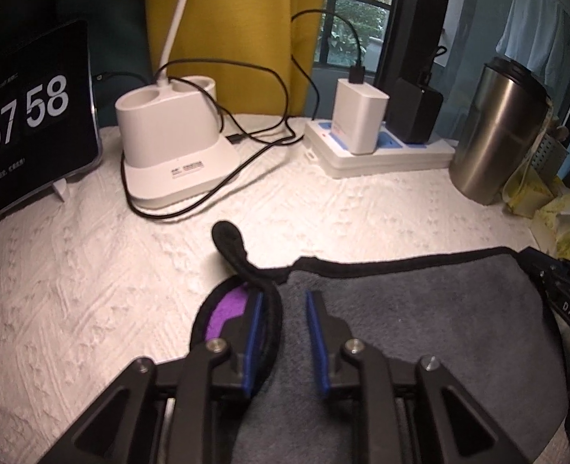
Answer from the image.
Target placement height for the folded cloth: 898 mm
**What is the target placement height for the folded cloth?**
The target placement height for the folded cloth is 898 mm.

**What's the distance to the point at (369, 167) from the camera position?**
22.4 cm

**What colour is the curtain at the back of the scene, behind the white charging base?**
Mustard yellow.

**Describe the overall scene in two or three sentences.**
A table with a pale textured cover holds a dark grey cloth item with black edging, and two dark gripper jaws reach in from the bottom of the view. Behind it are a screen showing large digits, a white device with a cable, a power strip with adapters plugged in, and a metal tumbler. Curtains and a window are in the background.

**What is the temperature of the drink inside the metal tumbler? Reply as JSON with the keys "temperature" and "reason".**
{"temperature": null, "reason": "The photo can't show how hot or cold the contents are, or whether there is a drink inside."}

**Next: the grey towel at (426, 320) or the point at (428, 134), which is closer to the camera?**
the grey towel at (426, 320)

